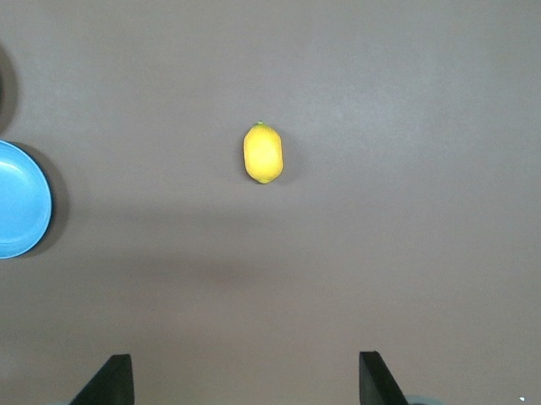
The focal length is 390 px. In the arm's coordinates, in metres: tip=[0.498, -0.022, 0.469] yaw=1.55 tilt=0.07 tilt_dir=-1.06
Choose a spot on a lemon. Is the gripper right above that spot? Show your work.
Lemon: at (262, 141)
Spot straight below the gripper: (280, 210)
Offset right in the image ~ -0.023 m
Offset up in the image ~ 0.108 m
Image right, in the arm's axes = (cos(yaw), sin(yaw)) = (cos(1.55), sin(1.55)) = (0.021, 1.000)
Image up, in the arm's axes = (-sin(yaw), cos(yaw)) = (-1.000, 0.021)
Move = offset right * image right + offset up * image up = -0.023 * (0.021, 1.000) + 0.108 * (-1.000, 0.021) = (-0.108, -0.021) m
Target = tip + move = (0.498, -0.022) + (-0.108, -0.021) = (0.390, -0.043) m
Length of the move = sqrt((-0.108)**2 + (-0.021)**2) = 0.110 m
Lined up (within 0.02 m)? 0.110 >= 0.02, so no
